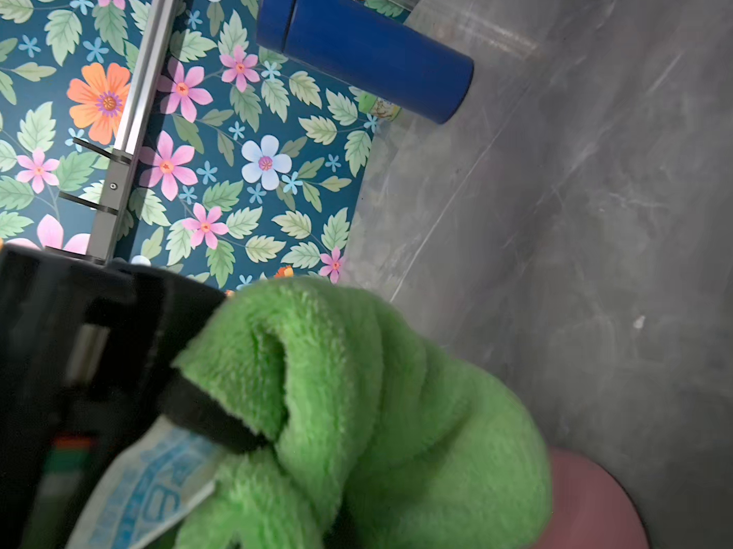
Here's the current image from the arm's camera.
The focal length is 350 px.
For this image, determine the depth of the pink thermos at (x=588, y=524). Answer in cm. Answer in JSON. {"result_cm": 17.3}
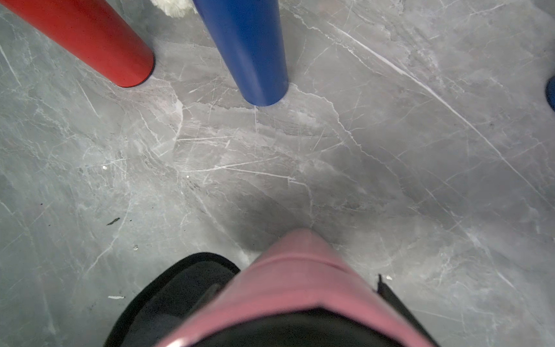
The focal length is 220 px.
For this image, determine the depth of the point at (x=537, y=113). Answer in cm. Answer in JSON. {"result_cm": 22.9}
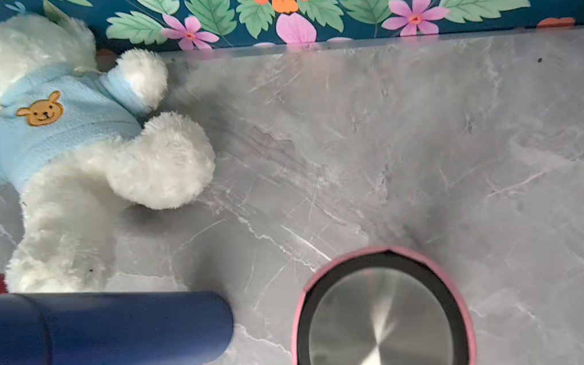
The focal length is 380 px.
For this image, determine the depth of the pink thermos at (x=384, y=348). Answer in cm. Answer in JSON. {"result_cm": 11.9}
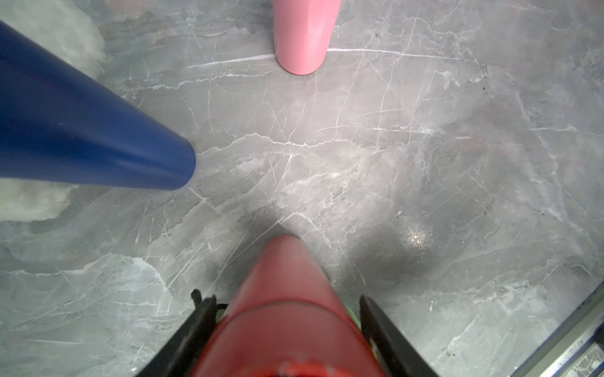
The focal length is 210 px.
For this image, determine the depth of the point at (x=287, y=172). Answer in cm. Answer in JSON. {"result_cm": 25.0}
